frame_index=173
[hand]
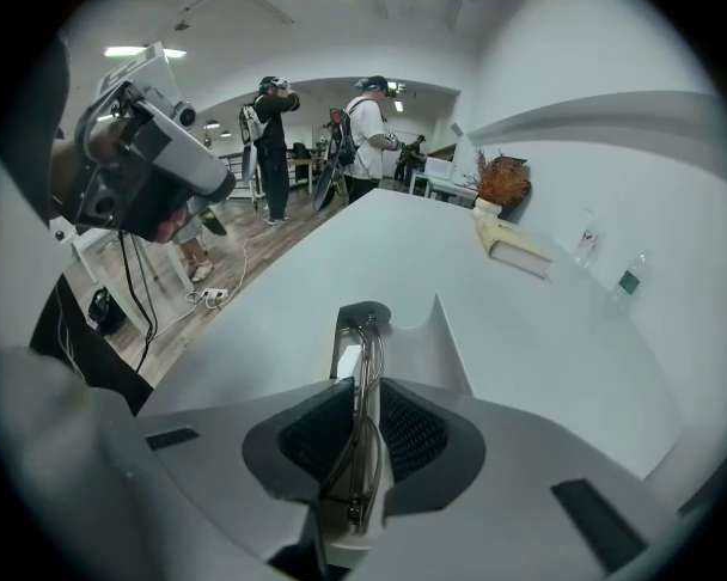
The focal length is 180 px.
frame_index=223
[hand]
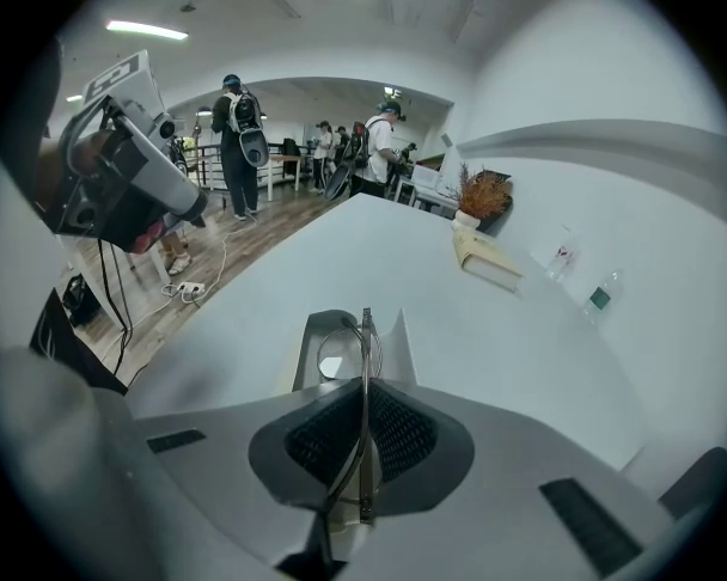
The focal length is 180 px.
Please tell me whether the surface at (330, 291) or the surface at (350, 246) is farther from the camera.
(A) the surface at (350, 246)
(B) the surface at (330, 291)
(A) the surface at (350, 246)
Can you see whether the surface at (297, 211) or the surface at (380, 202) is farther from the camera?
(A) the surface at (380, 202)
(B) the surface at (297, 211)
(B) the surface at (297, 211)
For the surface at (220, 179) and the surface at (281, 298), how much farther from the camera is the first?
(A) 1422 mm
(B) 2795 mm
(B) 2795 mm
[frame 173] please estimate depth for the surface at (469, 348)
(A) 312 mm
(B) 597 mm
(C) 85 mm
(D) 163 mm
(D) 163 mm
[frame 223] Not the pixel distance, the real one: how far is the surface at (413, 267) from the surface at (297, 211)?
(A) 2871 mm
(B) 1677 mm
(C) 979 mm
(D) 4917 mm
(A) 2871 mm
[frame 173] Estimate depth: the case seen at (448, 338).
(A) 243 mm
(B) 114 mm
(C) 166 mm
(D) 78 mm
(B) 114 mm
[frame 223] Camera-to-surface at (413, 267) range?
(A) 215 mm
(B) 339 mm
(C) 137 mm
(B) 339 mm
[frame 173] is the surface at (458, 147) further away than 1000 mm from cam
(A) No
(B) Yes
(B) Yes
